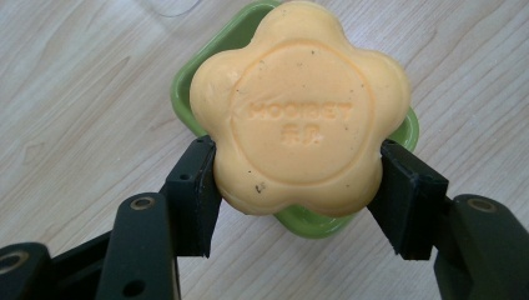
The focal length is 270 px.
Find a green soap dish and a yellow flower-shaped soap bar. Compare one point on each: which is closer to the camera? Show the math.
Green soap dish: pixel (311, 225), depth: about 13.8 cm
Yellow flower-shaped soap bar: pixel (300, 96), depth: about 6.1 cm
Comparison: 6.1 < 13.8
Closer to the camera: yellow flower-shaped soap bar
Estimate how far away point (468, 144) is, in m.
0.172
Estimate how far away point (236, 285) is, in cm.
17.2
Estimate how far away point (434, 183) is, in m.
0.065
